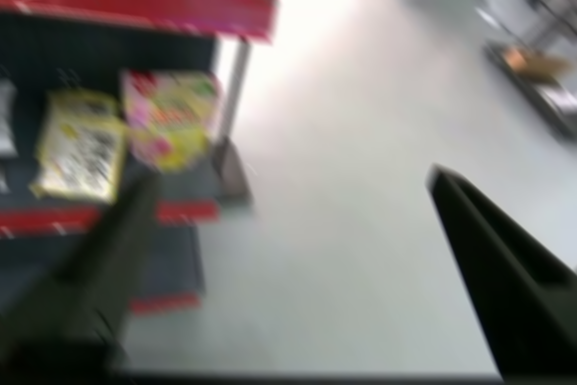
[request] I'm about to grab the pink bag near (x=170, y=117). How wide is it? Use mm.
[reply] 157 millimeters
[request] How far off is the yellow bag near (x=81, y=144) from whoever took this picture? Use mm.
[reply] 683 millimeters
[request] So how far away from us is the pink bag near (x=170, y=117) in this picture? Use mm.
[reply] 646 millimeters
